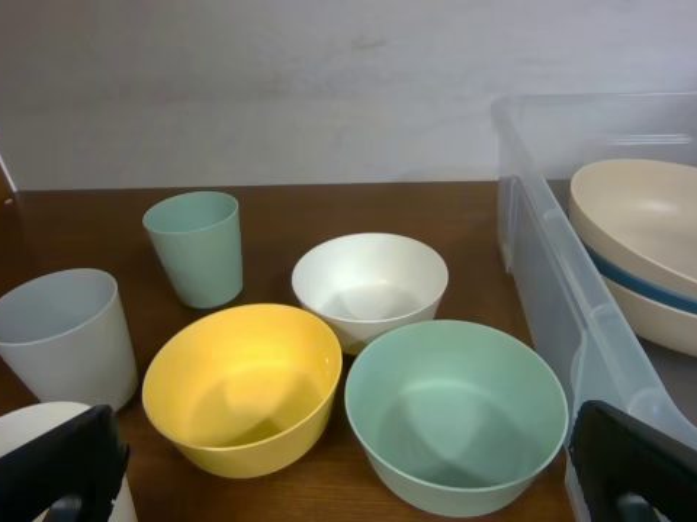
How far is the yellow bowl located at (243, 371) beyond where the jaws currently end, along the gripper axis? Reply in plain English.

About 17.7cm.

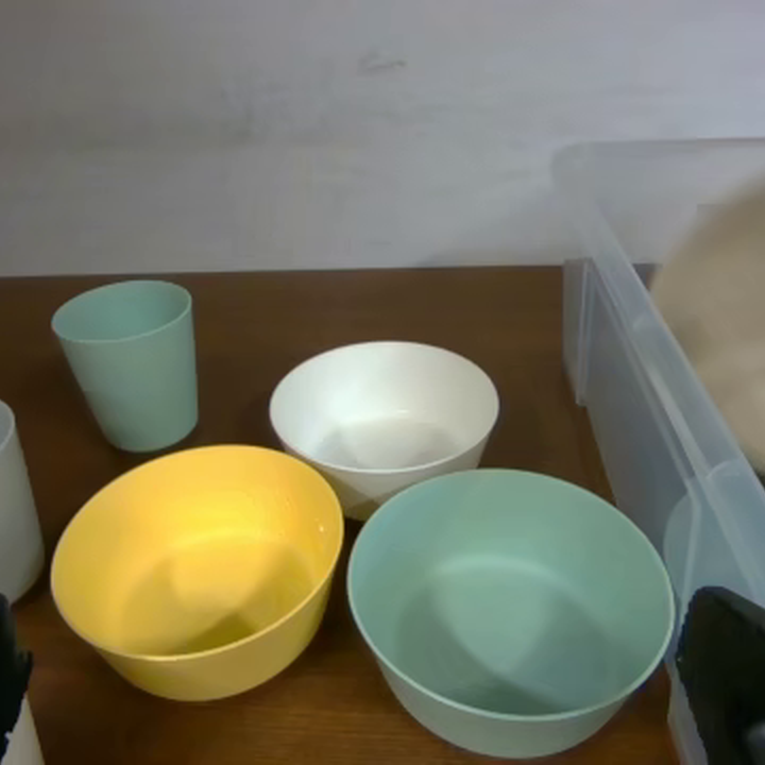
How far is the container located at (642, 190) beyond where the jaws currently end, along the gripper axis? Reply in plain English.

About 36.6cm.

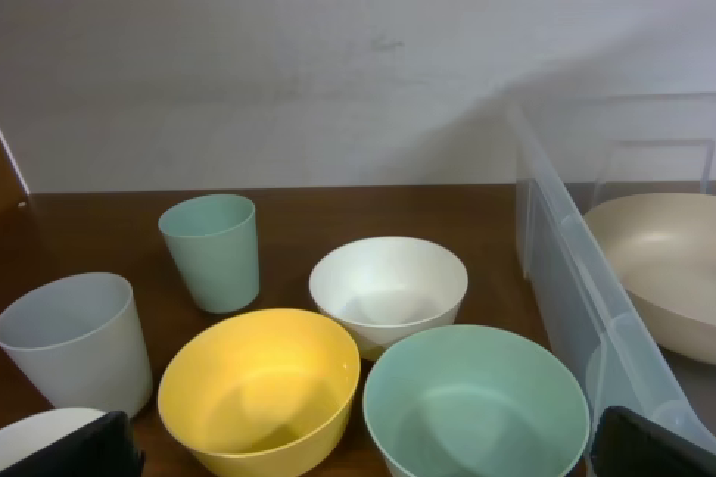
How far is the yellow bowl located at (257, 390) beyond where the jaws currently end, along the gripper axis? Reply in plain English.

About 17.2cm.

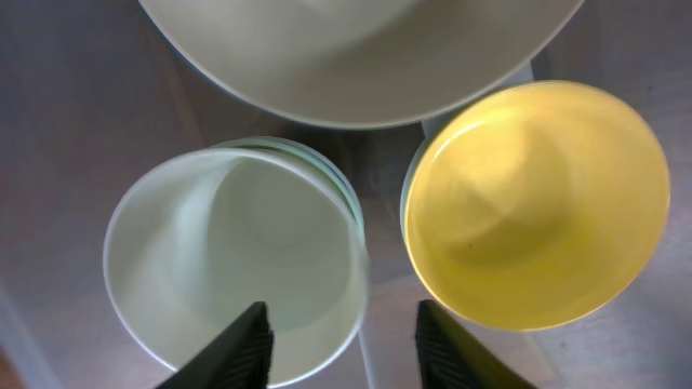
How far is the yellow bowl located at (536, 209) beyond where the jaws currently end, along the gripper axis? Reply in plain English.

About 11.0cm.

